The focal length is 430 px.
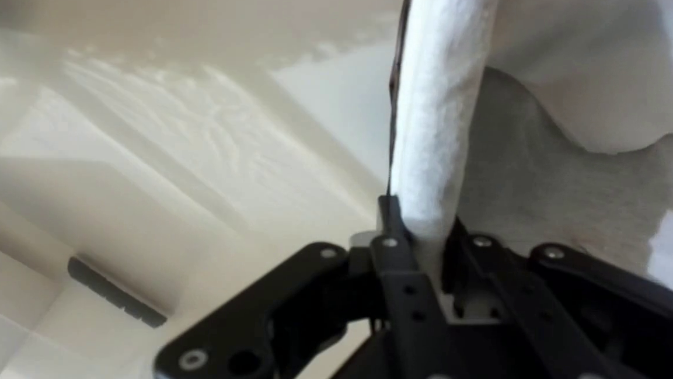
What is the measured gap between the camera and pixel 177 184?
247mm

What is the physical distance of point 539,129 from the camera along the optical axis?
0.226 metres

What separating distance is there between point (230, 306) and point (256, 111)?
0.466ft

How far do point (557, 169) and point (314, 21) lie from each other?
0.503 ft

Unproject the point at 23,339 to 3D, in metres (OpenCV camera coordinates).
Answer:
(-0.180, 0.086, 0.246)

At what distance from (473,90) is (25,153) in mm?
240

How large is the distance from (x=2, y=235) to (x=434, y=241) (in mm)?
272

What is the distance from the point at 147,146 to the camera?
234 millimetres

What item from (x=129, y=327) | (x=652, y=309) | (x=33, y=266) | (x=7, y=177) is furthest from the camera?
(x=129, y=327)

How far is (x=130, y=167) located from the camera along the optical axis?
9.50 inches

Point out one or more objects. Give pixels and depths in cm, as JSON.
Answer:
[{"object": "pale liner", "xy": [437, 119], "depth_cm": 13.9}, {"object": "short dark bar", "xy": [116, 292], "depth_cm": 28.0}]

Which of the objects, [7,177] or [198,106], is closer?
[198,106]

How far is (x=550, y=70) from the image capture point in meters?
0.208

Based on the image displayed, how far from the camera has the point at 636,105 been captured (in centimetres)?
21.7

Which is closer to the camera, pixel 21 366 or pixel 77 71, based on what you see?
pixel 77 71

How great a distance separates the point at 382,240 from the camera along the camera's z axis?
13.1cm

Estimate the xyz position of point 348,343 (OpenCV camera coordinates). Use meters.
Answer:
(0.009, 0.111, 0.311)

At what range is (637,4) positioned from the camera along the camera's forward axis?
7.57 inches
